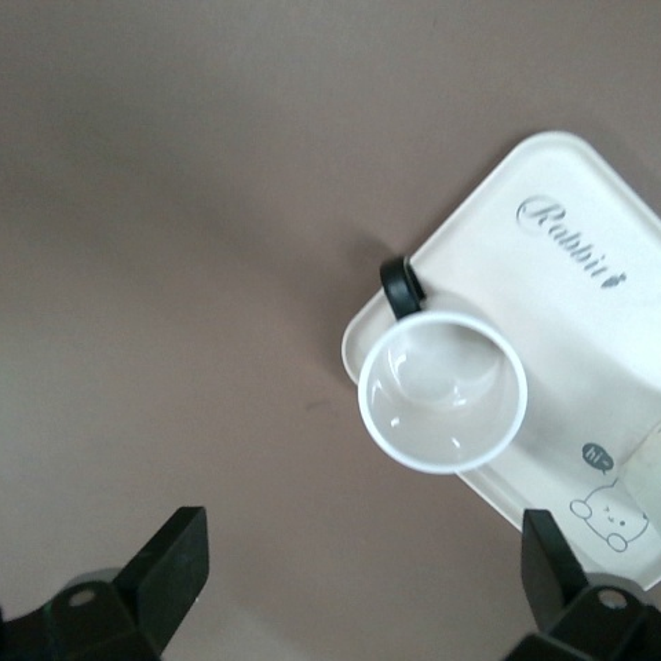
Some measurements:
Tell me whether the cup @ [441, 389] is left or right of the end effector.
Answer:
Right
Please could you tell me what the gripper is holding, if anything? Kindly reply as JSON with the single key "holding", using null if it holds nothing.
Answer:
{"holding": null}
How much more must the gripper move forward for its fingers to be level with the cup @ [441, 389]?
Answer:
Approx. 22.8 centimeters
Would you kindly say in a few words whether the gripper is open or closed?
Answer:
It is open.
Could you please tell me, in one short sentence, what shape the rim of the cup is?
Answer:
The rim of the cup is round.
